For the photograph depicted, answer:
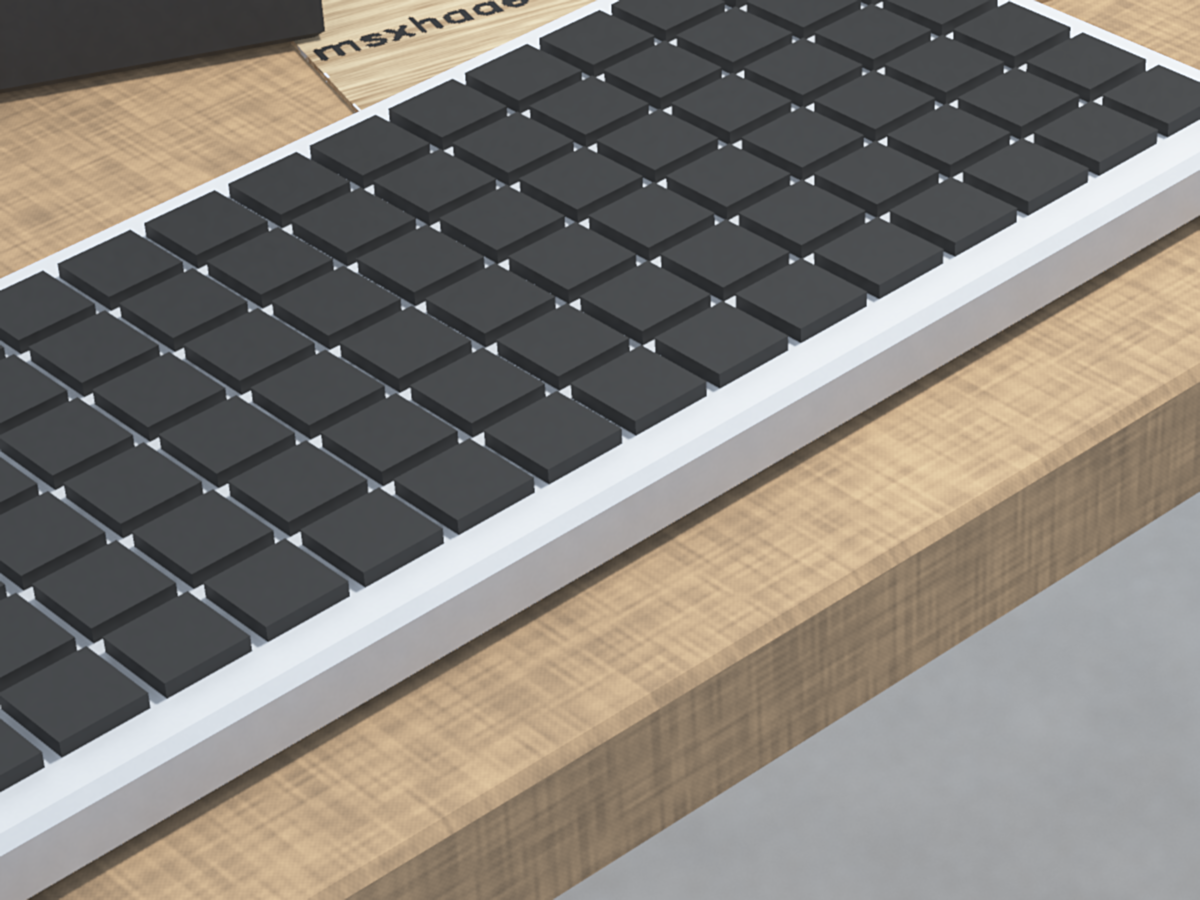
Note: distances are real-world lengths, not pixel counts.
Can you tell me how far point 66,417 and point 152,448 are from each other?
1.8cm

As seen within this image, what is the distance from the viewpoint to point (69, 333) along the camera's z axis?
23.20 inches

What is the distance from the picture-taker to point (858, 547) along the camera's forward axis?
55.8 cm

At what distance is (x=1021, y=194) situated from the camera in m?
0.611

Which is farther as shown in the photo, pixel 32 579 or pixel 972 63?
pixel 972 63

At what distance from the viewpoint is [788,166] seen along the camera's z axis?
625 mm

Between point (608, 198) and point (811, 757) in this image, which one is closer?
point (608, 198)

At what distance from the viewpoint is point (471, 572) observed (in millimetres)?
533

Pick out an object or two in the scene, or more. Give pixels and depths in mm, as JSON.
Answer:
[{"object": "keyboard", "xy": [508, 353], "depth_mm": 580}]

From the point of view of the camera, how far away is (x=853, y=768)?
1.531 meters

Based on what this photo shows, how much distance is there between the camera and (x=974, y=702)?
5.131ft

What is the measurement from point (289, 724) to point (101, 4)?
224 mm

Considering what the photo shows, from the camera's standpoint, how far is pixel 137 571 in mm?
532

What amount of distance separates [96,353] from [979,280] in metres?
0.153

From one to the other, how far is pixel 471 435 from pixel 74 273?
89mm

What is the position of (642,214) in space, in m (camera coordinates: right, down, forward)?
(0.008, -0.042, 0.612)

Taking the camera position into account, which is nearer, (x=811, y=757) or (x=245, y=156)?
(x=245, y=156)

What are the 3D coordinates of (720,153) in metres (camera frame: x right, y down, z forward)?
(0.022, -0.054, 0.628)
